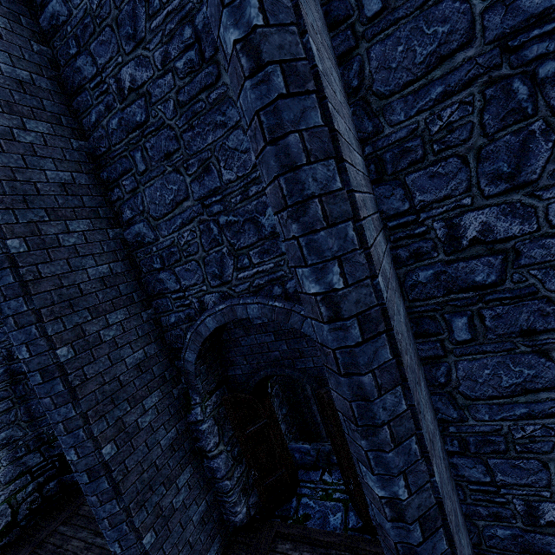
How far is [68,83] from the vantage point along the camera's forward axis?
452 cm

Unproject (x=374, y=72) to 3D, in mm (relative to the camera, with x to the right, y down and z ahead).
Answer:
(988, -2096, 2836)

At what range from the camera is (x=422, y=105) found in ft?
9.00

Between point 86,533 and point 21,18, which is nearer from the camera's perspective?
point 21,18

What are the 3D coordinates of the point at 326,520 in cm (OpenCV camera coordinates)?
(89, 442, 504)

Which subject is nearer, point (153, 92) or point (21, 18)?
point (153, 92)

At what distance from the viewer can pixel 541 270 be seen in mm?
2699

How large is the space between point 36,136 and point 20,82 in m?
0.79

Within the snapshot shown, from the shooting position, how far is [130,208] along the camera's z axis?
4641 mm

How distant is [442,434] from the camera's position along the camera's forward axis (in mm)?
3482

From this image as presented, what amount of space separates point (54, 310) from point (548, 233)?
569cm

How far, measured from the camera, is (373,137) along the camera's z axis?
298 cm

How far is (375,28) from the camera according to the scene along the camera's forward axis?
274cm

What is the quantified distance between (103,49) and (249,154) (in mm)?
2854

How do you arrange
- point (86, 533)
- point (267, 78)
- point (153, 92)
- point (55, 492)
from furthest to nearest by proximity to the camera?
point (55, 492), point (86, 533), point (153, 92), point (267, 78)

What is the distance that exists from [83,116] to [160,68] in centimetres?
178

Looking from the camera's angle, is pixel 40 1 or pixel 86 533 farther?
pixel 86 533

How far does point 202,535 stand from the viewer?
4824 millimetres

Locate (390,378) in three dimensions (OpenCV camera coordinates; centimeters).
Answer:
(73, 65, 180)

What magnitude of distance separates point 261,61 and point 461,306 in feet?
9.87

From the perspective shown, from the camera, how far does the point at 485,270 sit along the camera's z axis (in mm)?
2881

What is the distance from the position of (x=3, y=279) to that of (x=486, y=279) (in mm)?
5577

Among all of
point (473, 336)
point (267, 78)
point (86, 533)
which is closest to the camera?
point (267, 78)
